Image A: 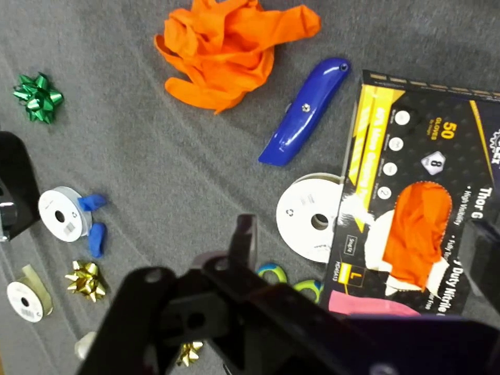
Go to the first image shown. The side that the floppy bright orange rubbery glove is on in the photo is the right.
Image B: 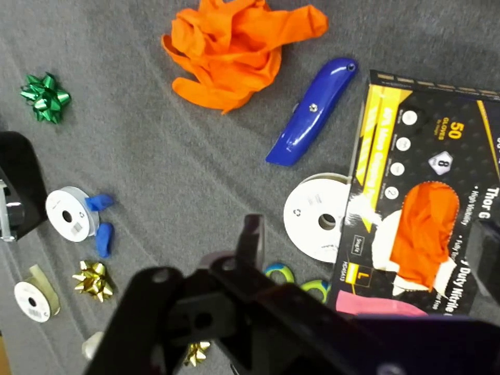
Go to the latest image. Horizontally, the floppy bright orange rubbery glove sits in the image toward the right.
